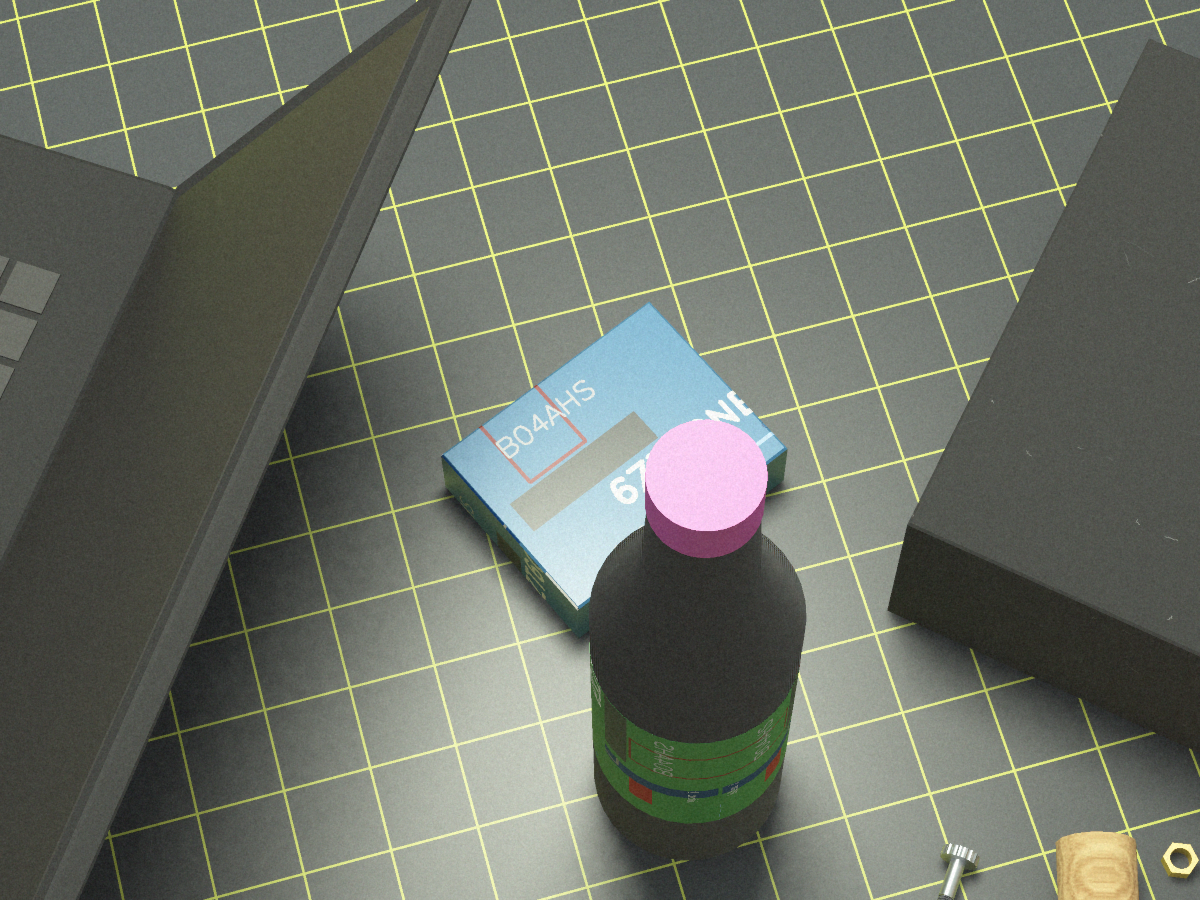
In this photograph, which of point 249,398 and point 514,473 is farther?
point 514,473

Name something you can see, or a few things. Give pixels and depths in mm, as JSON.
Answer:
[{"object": "nut", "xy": [1187, 853], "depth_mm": 880}]

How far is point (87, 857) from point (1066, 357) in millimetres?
355

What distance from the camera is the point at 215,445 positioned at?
0.752 metres

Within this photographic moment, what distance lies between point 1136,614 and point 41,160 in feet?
1.347

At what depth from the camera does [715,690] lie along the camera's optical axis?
0.751 metres

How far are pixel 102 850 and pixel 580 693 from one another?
0.160 m

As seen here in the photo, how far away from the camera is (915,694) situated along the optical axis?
0.906m

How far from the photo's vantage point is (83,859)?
68.4 cm

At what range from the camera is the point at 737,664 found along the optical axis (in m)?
0.746

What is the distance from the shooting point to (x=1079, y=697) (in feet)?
2.964

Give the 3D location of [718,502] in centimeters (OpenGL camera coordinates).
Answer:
(2.9, -1.3, -68.3)

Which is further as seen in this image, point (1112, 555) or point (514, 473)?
point (514, 473)

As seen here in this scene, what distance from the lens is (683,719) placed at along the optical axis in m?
0.762

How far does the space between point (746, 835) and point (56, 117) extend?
1.180 feet

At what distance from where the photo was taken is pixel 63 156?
97.9 centimetres

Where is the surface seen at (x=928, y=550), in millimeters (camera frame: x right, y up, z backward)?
(101, -31, -861)

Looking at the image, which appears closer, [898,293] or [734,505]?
[734,505]
